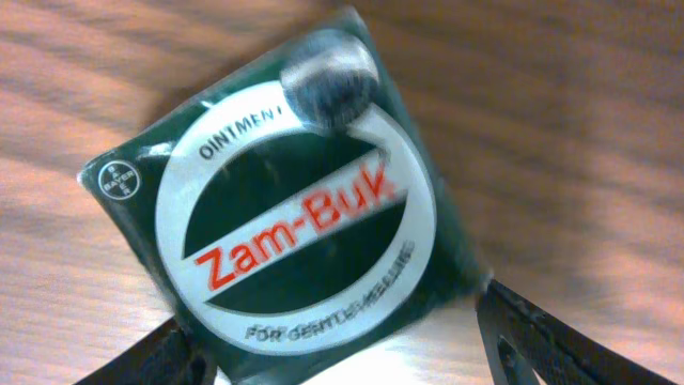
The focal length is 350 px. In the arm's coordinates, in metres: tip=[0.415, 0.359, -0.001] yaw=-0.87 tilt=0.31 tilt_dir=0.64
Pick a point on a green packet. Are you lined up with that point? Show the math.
Green packet: at (271, 197)
Going straight down, the gripper lands at: (338, 318)
Gap right in the picture ~ -0.014 m
Gap up in the picture ~ 0.036 m
Picture right, in the arm's axes = (cos(yaw), sin(yaw)) = (cos(-0.87), sin(-0.87)) = (0.645, -0.764)
Picture up, in the arm's axes = (-sin(yaw), cos(yaw)) = (0.764, 0.645)
Move = gap right * picture right + gap up * picture up = -0.014 * (0.645, -0.764) + 0.036 * (0.764, 0.645) = (0.018, 0.034) m
Target = tip + move = (0.415, 0.359) + (0.018, 0.034) = (0.433, 0.393) m
Distance to move = sqrt(0.018**2 + 0.034**2) = 0.038 m
Lined up (within 0.02 m)? 0.038 >= 0.02, so no
